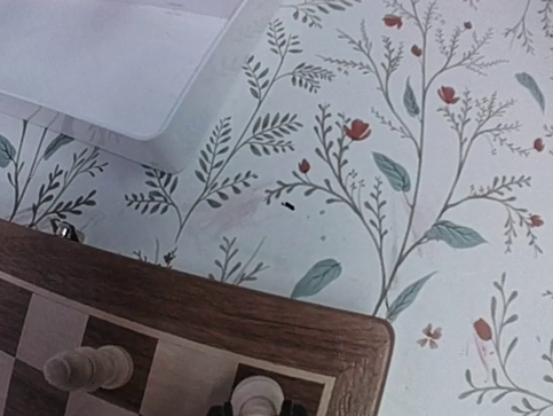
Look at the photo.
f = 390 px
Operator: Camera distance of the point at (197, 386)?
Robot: 12.5 centimeters
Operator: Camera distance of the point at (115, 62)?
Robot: 20.3 centimeters
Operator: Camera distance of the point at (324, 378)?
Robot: 12.4 centimeters
